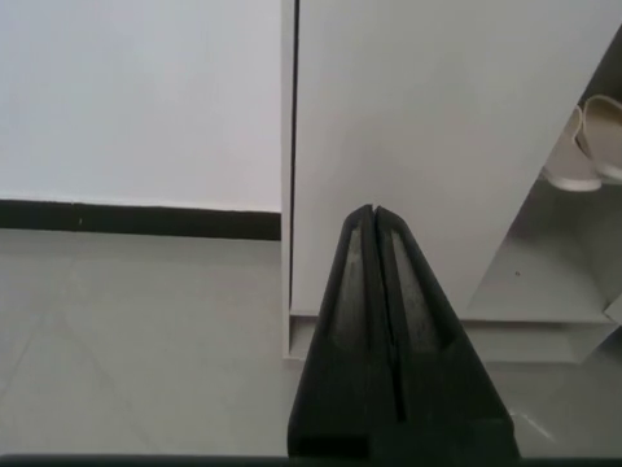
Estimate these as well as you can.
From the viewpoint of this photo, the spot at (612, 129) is 0.469 m away.
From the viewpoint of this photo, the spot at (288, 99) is 0.324 m away.
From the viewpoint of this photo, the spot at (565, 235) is 0.632 m away.
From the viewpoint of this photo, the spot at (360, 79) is 0.315 m away.
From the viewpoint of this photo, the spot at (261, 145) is 0.632 m away.
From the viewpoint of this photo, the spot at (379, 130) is 0.346 m away.
